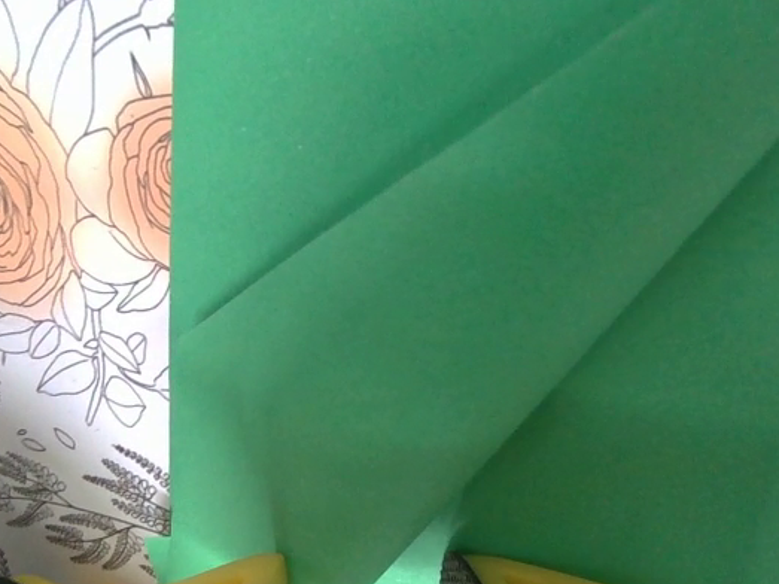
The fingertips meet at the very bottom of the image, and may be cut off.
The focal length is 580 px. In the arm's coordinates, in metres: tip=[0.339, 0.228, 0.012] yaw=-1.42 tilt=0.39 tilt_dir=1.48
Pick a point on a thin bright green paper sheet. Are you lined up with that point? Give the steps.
Thin bright green paper sheet: pixel (469, 245)
Going straight down, the gripper lands at: (376, 577)
Offset right in the image ≈ 0.013 m
Offset up in the image ≈ 0.054 m
Image right, in the arm's axes = (cos(yaw), sin(yaw)) = (cos(-1.42), sin(-1.42)) = (0.150, -0.989)
Image up, in the arm's axes = (-sin(yaw), cos(yaw)) = (0.989, 0.150)
Move = offset right · image right + offset up · image up = 0.013 · (0.150, -0.989) + 0.054 · (0.989, 0.150) = (0.055, -0.005) m
New position = tip + move = (0.339, 0.228) + (0.055, -0.005) = (0.394, 0.223) m
Length of the move = √(0.055² + (-0.005)²) = 0.055 m
Lined up (within 0.02 m)? 0.055 ≥ 0.02, so no
